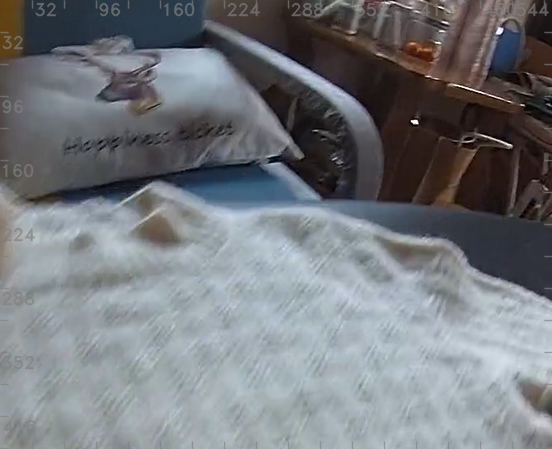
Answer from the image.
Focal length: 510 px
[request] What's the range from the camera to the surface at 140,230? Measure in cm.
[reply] 30.5
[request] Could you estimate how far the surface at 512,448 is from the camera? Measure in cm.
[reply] 24.0
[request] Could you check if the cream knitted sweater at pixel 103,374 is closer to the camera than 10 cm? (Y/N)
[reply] N
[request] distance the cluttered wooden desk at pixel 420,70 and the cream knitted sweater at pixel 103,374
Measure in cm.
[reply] 110.6
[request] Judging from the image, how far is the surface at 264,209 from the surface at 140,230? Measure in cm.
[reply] 9.7
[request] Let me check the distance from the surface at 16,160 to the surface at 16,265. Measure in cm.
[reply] 47.0
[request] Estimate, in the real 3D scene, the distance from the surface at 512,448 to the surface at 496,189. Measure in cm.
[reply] 170.9
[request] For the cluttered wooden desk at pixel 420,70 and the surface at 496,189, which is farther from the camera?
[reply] surface at 496,189
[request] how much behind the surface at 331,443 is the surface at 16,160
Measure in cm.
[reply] 43.8
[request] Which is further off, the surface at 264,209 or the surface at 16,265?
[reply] surface at 264,209
